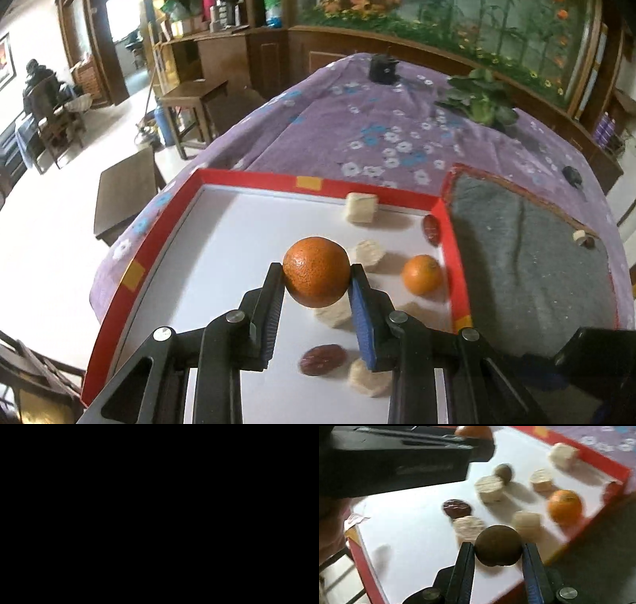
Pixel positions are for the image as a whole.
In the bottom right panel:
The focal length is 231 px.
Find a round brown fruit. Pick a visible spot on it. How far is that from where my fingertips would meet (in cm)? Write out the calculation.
Where the fingertips would meet: at (496, 555), depth ≈ 12.9 cm
Round brown fruit: at (498, 551), depth ≈ 11.5 cm
Forward = object depth - fingertip depth = 11.5 - 12.9 = -1.4 cm
Right of the fingertips ≈ 0.1 cm
Down from the fingertips ≈ -0.6 cm
Straight-line distance = √(forward² + right² + down²) = √((-1.4)² + 0.1² + (-0.6)²) = 1.5 cm
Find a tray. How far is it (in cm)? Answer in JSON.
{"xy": [589, 458], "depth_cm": 24.9}
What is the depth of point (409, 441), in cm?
9.6
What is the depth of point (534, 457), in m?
0.283
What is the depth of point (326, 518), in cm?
8.7
